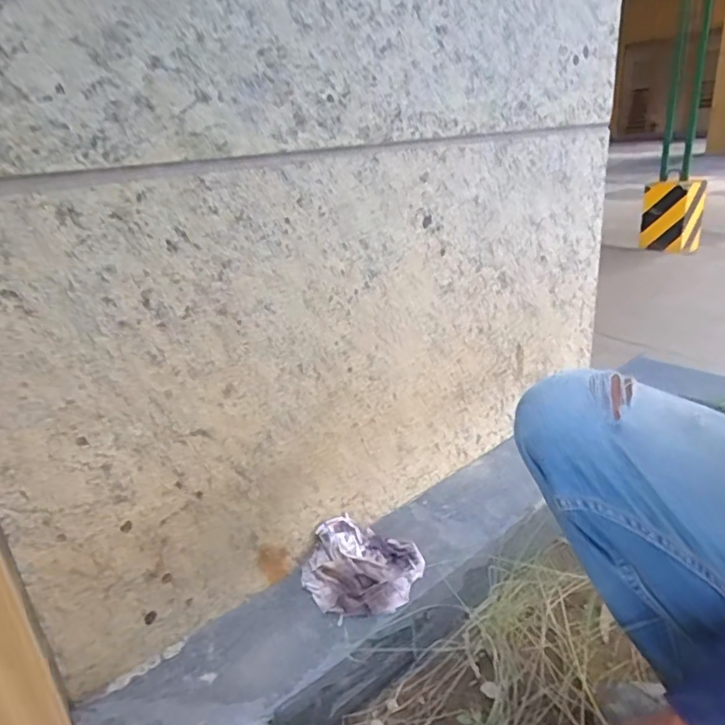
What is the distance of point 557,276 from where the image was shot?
1003 mm

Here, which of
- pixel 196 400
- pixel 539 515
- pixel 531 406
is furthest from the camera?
pixel 539 515

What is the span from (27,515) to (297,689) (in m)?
0.326

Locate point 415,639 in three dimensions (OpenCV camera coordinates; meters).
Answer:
(0.069, 0.357, 0.711)

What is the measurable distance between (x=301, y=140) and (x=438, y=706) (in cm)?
67.8

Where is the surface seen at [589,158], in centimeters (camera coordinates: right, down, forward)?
(39.4, -35.4, 95.9)

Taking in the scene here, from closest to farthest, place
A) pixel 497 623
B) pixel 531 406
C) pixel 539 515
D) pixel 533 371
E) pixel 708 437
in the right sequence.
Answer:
pixel 708 437 < pixel 531 406 < pixel 497 623 < pixel 539 515 < pixel 533 371

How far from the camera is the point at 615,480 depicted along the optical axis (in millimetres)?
451

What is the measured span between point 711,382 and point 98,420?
1126mm

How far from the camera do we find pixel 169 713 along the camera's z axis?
568 mm

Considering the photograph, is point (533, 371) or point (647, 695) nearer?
point (647, 695)

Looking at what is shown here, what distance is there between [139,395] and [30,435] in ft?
0.326

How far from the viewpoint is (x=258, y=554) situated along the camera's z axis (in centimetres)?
70.2

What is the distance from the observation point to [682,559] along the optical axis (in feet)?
1.407

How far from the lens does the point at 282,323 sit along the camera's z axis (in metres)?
0.641

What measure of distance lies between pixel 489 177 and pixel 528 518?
505 mm

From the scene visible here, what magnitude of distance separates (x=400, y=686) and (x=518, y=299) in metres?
0.609

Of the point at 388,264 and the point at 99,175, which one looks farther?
the point at 388,264

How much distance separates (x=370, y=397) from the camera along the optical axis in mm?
767

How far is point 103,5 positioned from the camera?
0.452m

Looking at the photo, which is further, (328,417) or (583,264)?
(583,264)

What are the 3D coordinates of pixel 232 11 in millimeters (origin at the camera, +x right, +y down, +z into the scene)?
(-123, -331, 520)

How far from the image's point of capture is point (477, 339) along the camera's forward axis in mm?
897
